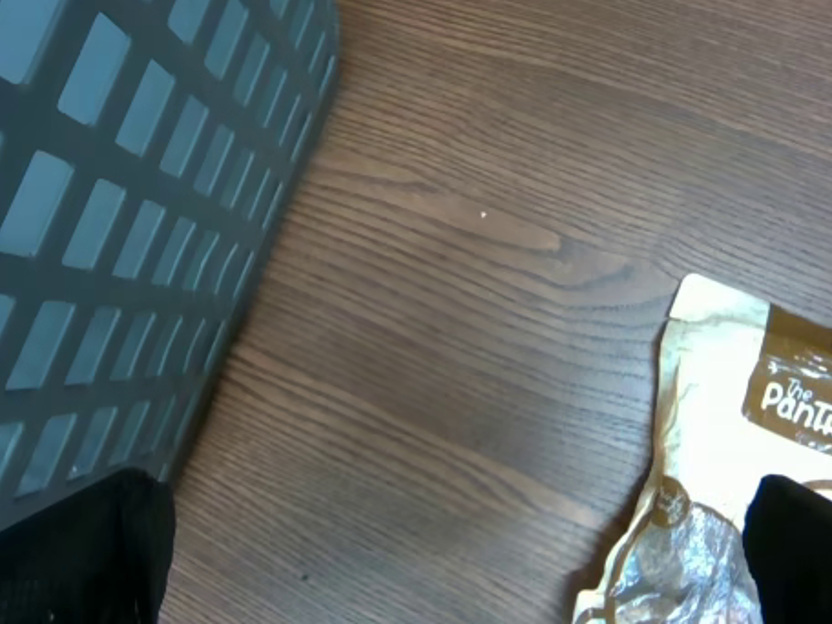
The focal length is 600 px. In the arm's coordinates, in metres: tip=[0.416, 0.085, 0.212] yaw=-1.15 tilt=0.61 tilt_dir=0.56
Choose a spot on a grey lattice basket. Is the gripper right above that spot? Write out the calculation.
Grey lattice basket: pixel (93, 97)
Where the gripper would land: (483, 422)
Offset right in the image: about -0.093 m
Offset up in the image: about 0.090 m
Image right, in the arm's axes = (cos(yaw), sin(yaw)) = (cos(-1.15), sin(-1.15)) = (0.408, -0.913)
Image up, in the arm's axes = (-sin(yaw), cos(yaw)) = (0.913, 0.408)
Move = offset right * image right + offset up * image up = -0.093 * (0.408, -0.913) + 0.090 * (0.913, 0.408) = (0.044, 0.122) m
Target = tip + move = (0.416, 0.085) + (0.044, 0.122) = (0.460, 0.207) m
Length of the move = sqrt(0.044^2 + 0.122^2) = 0.130 m
Lined up (within 0.02 m)? 0.130 >= 0.02, so no
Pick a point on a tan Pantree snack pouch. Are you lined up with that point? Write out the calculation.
Tan Pantree snack pouch: pixel (803, 402)
Where the gripper would land: (483, 422)
Offset right in the image: about 0.149 m
Offset up in the image: about 0.013 m
Image right, in the arm's axes = (cos(yaw), sin(yaw)) = (cos(-1.15), sin(-1.15)) = (0.408, -0.913)
Image up, in the arm's axes = (-sin(yaw), cos(yaw)) = (0.913, 0.408)
Move = offset right * image right + offset up * image up = 0.149 * (0.408, -0.913) + 0.013 * (0.913, 0.408) = (0.073, -0.131) m
Target = tip + move = (0.416, 0.085) + (0.073, -0.131) = (0.489, -0.046) m
Length of the move = sqrt(0.073^2 + (-0.131)^2) = 0.150 m
Lined up (within 0.02 m)? 0.150 >= 0.02, so no
